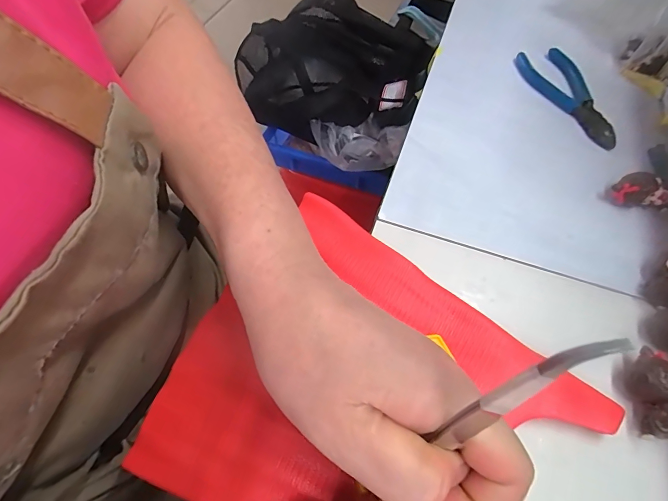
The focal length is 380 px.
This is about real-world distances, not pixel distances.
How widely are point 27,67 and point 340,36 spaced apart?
55.1 cm

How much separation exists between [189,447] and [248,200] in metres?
0.132

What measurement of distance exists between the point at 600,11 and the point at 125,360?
0.568 metres

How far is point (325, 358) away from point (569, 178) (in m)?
0.260

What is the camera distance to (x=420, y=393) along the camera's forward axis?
0.125 meters

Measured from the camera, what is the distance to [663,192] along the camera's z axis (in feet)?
0.868

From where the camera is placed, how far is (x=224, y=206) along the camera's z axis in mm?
167

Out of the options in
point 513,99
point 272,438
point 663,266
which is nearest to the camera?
point 272,438

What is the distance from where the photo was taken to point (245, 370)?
204mm

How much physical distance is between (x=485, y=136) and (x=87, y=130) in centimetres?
30.0

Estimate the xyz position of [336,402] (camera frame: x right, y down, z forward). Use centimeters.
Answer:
(0.1, 5.1, 12.6)

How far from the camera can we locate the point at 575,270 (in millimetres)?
250

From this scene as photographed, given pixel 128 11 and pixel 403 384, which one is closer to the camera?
pixel 403 384

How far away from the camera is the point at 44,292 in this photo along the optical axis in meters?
0.128

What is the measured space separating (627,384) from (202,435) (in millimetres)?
234

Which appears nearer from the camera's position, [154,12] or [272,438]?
[272,438]

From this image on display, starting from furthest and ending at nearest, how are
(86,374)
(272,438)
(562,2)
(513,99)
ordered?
(562,2) → (513,99) → (86,374) → (272,438)

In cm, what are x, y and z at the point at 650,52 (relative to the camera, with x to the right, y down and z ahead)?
(29.3, -18.3, 34.7)

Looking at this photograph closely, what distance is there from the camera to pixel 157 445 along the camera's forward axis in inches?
7.89

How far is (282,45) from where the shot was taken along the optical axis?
1.905 feet

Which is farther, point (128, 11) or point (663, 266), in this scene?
point (663, 266)

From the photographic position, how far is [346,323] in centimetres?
13.8

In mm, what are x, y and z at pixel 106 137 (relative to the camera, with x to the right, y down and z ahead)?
(-87, -43, 143)
